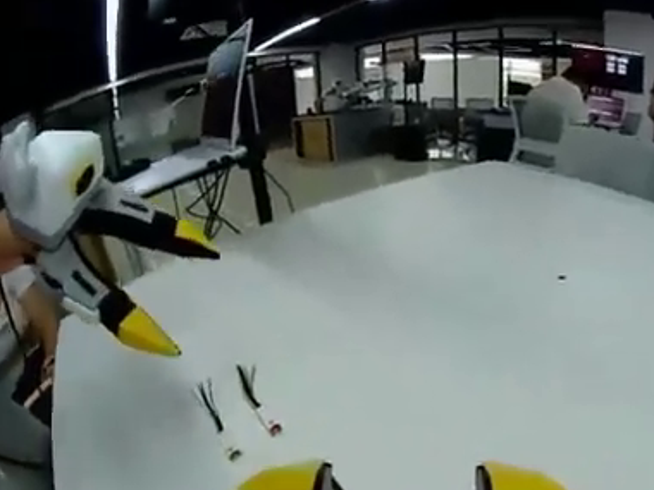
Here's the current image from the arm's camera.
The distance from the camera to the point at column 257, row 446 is 9.5 inches.
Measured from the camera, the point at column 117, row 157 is 202.6 inches away.
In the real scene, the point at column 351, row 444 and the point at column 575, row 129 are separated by 41.6 inches, point to point.
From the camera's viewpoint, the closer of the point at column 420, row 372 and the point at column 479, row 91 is the point at column 420, row 372.
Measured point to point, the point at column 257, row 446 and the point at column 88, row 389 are 9.5 inches apart.
